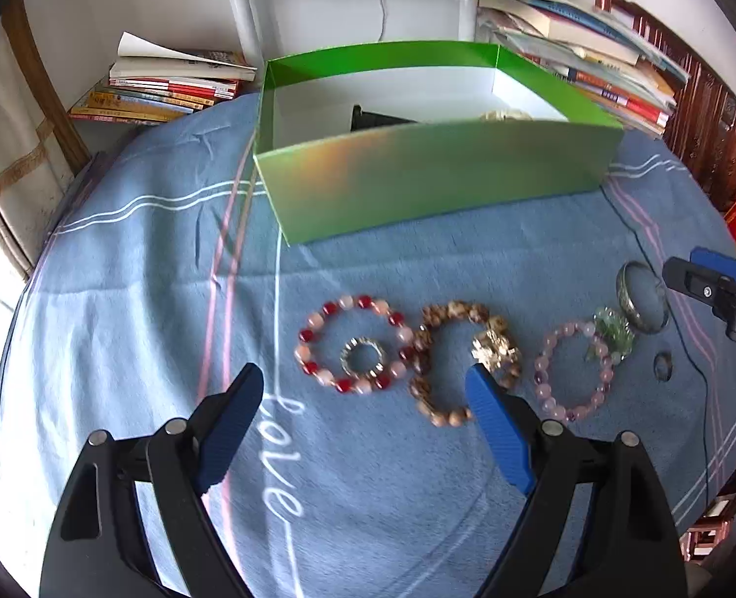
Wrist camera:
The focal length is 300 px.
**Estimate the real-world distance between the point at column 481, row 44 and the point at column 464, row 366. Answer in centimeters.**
35.0 cm

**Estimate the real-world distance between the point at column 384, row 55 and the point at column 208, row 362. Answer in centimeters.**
32.6 cm

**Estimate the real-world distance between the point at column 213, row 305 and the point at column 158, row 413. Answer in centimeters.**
7.8 cm

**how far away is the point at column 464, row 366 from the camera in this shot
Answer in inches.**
5.8 in

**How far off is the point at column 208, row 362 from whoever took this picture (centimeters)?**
15.5 cm

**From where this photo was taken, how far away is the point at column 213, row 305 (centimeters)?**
17.3 cm

